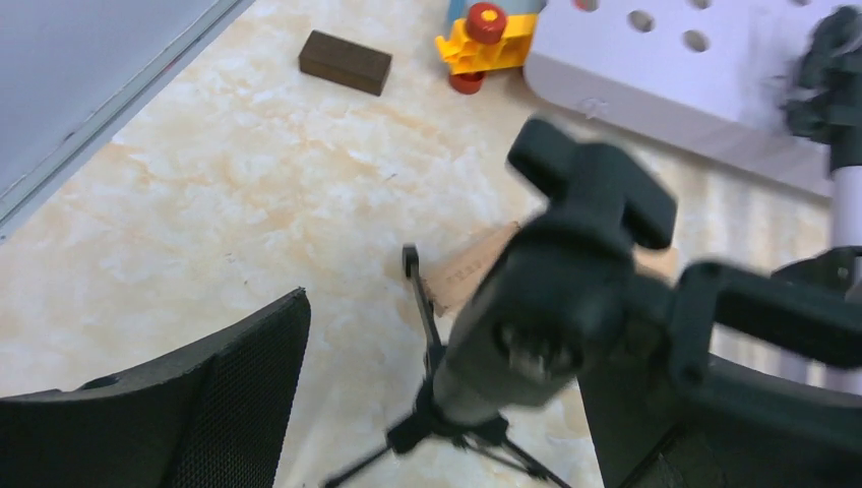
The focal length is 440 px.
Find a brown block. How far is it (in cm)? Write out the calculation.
Location: (336, 60)
Opposite edges: (301, 48), (386, 77)
Span in the image = √((386 - 301)² + (77 - 48)²) = 90 px
True span ≈ 6.1 cm
Distance from the camera = focal length · true span / span in the image = 440 · 6.1 / 90 = 29.8 cm
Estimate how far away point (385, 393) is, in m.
0.233
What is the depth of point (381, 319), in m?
0.249
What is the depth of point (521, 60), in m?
0.333
